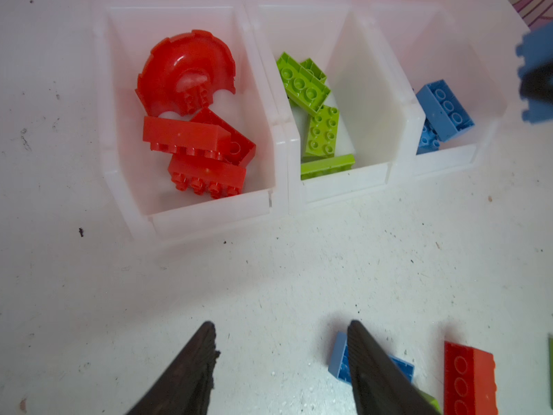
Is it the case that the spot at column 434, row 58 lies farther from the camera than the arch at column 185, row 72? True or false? true
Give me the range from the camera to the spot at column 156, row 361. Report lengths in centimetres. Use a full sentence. The depth of the spot at column 156, row 361 is 18.6 cm.
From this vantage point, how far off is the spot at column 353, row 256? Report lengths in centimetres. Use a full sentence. The distance from the camera to the spot at column 353, row 256 is 23.8 cm.
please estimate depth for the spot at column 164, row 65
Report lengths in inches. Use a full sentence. The z-distance from the camera to the spot at column 164, row 65 is 7.7 in.
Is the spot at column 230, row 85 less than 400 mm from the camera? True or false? true
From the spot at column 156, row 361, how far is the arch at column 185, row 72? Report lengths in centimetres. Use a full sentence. A string stretched from the spot at column 156, row 361 to the arch at column 185, row 72 would measure 22.8 cm.
